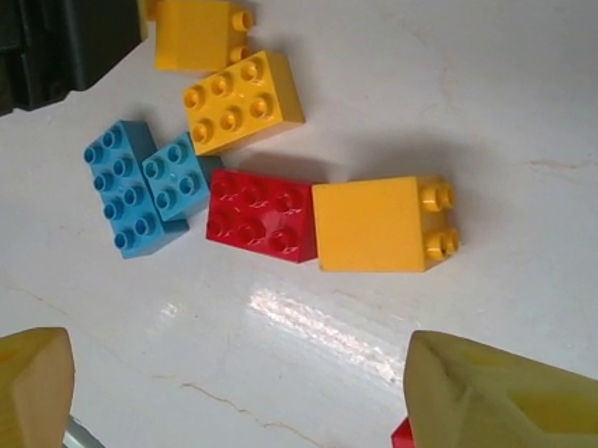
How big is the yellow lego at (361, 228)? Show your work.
True size ≈ 4.7 cm
Edge pixels: (316, 232), (447, 221)
Apparent size = √((447 - 316)² + (232 - 221)²) = 131 px
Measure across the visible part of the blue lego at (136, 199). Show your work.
True size ≈ 6.5 cm
Edge pixels: (109, 130), (156, 248)
Apparent size = √((156 - 109)² + (248 - 130)²) = 127 px
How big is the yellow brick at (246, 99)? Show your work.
True size ≈ 5.1 cm
Edge pixels: (188, 121), (294, 83)
Apparent size = √((294 - 188)² + (121 - 83)²) = 113 px
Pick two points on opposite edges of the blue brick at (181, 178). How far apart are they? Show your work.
True size ≈ 3.5 cm
Edge pixels: (153, 198), (214, 156)
Apparent size = √((214 - 153)² + (198 - 156)²) = 74 px
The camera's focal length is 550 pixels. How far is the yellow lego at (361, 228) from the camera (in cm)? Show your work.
Depth = focal length · true size / apparent size = 550 · 4.7 / 131 = 19.7 cm
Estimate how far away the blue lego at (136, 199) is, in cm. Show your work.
Depth = focal length · true size / apparent size = 550 · 6.5 / 127 = 28.1 cm
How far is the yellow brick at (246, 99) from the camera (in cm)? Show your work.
Depth = focal length · true size / apparent size = 550 · 5.1 / 113 = 24.8 cm
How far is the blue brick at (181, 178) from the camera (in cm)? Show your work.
Depth = focal length · true size / apparent size = 550 · 3.5 / 74 = 26.0 cm
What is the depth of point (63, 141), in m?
0.34
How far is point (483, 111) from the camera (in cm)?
19.8
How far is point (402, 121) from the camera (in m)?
0.21
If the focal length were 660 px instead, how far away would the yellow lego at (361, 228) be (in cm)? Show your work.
Depth = focal length · true size / apparent size = 660 · 4.7 / 131 = 23.7 cm
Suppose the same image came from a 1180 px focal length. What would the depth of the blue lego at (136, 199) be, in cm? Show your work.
Depth = focal length · true size / apparent size = 1180 · 6.5 / 127 = 60.4 cm
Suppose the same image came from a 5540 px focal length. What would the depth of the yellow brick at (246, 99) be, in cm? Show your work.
Depth = focal length · true size / apparent size = 5540 · 5.1 / 113 = 250.0 cm
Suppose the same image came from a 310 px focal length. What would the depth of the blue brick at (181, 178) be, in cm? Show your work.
Depth = focal length · true size / apparent size = 310 · 3.5 / 74 = 14.7 cm
